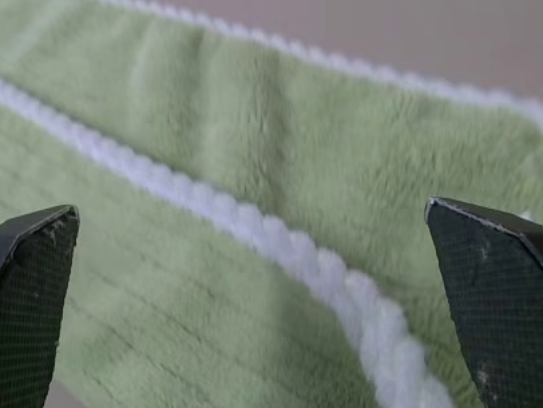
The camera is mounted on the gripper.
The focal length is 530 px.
(1) Is the distance from the camera to the spot at (265, 76) greater than the distance to the spot at (153, 197)?
Solution: Yes
(2) how far the spot at (159, 264) from the spot at (304, 341)
Report lengths in millimetres.
Solution: 47 millimeters
(3) Checking: how far is the spot at (111, 86) from my camera right now (millimetres)?
Solution: 212 millimeters
